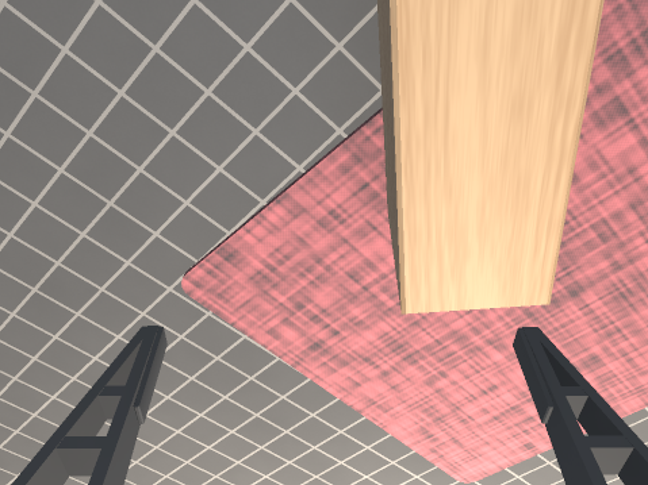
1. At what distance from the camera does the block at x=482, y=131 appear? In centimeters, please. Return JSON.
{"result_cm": 14.2}
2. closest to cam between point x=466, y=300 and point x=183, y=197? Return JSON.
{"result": "point x=466, y=300"}
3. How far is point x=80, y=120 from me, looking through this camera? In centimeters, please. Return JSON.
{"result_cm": 21.4}
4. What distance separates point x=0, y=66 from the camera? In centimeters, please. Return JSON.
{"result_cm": 20.2}
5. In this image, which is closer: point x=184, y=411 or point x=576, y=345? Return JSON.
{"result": "point x=576, y=345"}
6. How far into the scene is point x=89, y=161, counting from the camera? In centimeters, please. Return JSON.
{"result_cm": 22.5}
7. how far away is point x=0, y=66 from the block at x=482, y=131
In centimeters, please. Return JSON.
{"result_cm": 17.3}
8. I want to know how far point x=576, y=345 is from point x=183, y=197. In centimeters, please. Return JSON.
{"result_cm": 20.5}
